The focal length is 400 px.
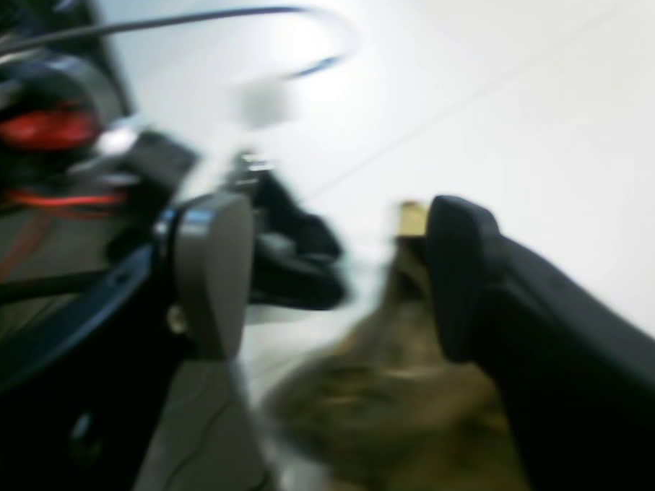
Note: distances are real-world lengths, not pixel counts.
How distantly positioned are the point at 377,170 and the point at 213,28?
1.024ft

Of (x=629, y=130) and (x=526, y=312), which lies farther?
(x=629, y=130)

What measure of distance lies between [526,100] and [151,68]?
0.421m

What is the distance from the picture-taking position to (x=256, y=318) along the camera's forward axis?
30.7 centimetres

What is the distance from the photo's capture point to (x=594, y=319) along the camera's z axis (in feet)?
0.204

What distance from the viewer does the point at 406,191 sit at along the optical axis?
12.67 inches

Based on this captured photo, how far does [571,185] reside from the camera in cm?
28.9

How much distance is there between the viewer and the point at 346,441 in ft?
0.797

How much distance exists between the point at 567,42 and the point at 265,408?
39.5 centimetres

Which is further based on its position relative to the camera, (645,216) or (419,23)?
(419,23)

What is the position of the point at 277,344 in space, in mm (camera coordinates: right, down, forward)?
(-37, 73, 294)

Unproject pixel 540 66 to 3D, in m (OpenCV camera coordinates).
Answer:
(0.187, -0.157, 0.343)

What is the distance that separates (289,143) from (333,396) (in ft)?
0.759

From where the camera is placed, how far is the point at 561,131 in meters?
0.311

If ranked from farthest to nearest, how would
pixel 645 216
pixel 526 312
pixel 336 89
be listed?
1. pixel 336 89
2. pixel 645 216
3. pixel 526 312

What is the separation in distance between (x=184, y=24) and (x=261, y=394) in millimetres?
472

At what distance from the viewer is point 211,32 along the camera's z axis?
0.487 metres

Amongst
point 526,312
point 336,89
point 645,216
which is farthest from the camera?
point 336,89

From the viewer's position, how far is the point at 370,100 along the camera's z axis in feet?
1.230

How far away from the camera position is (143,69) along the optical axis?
1.598 ft

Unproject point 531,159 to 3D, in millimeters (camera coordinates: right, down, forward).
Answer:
(160, -67, 307)

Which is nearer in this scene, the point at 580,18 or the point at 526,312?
the point at 526,312

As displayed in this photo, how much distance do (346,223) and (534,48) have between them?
236 mm
